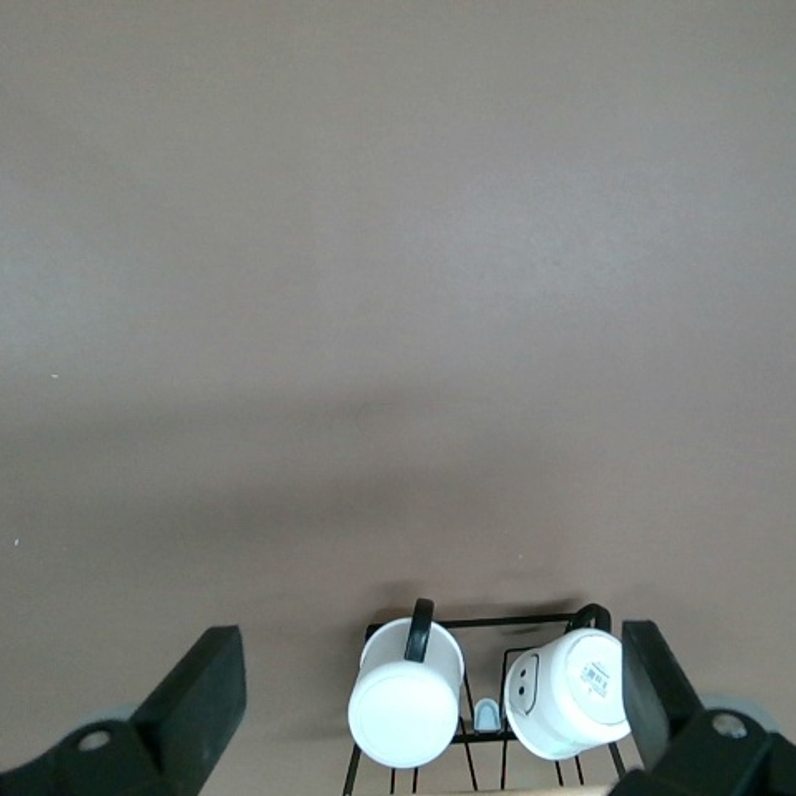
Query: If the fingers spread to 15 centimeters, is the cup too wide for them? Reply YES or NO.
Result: NO
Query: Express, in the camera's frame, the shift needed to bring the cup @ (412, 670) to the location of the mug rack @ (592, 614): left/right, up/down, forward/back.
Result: 15.5 centimeters to the right, 1.9 centimeters up and 7.7 centimeters forward
